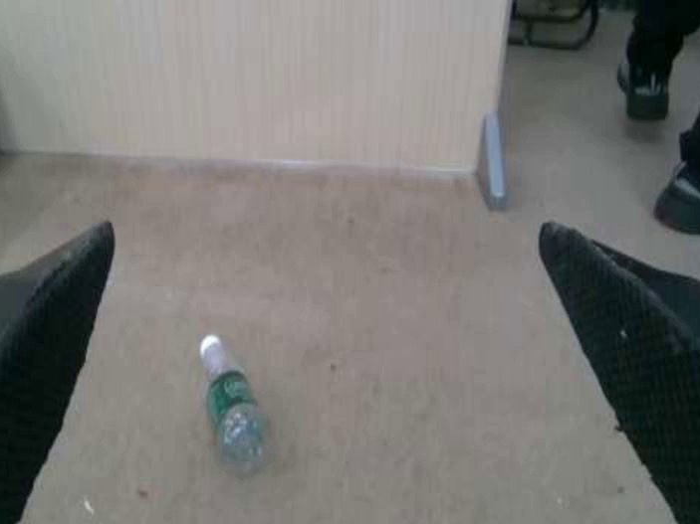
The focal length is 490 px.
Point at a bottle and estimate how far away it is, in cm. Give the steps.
Pixel: (241, 426)
Edges: (208, 410), (253, 398)
Apparent span = sqrt((253 - 208)^2 + (410 - 398)^2) = 47 px
Real span: about 5.3 cm
Depth = focal length * real span / apparent span = 490 * 5.3 / 47 = 55.3 cm
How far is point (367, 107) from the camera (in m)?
1.110
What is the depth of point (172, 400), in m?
0.650
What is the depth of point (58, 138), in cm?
127.3
